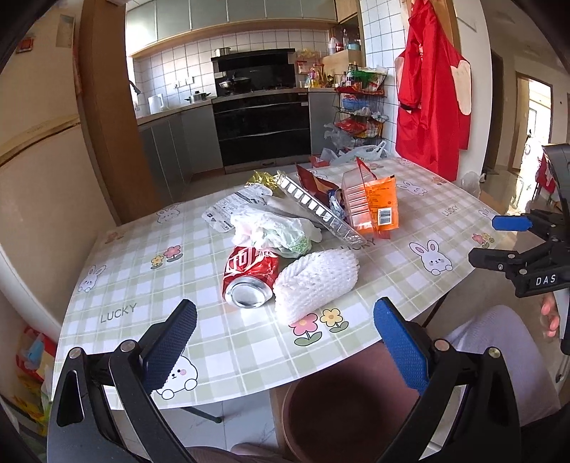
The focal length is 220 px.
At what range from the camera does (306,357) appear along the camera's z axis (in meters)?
0.243

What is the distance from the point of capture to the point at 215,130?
6.079 ft

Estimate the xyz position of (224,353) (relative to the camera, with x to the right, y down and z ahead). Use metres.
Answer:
(-0.078, 0.154, 0.253)

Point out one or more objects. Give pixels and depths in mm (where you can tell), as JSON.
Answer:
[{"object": "clear plastic tray", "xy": [317, 210]}, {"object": "crushed red can", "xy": [249, 276], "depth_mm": 280}, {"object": "orange snack bag", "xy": [383, 207], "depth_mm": 366}, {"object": "crumpled white-green plastic bag", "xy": [274, 229], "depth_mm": 268}, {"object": "table", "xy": [117, 285], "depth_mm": 356}, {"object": "red apron", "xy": [433, 103], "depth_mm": 638}]

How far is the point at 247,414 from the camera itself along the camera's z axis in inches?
21.35

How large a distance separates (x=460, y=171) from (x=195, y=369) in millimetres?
1350

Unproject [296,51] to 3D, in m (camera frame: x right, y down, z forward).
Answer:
(0.154, -2.080, 1.803)

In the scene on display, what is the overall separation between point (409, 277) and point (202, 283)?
14.05 inches

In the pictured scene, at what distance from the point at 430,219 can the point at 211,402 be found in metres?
0.565

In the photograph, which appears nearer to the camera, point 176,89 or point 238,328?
point 238,328

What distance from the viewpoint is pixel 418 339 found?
7.1cm

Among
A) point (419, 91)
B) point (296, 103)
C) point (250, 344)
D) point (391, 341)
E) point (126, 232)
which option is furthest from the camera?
point (296, 103)

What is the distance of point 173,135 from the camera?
1.499 m

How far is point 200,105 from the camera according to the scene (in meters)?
1.661

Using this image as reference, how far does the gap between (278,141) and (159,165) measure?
1221 millimetres

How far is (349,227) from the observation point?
13.80 inches

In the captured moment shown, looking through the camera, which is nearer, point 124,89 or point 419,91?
point 124,89

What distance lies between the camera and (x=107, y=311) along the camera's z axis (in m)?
0.304
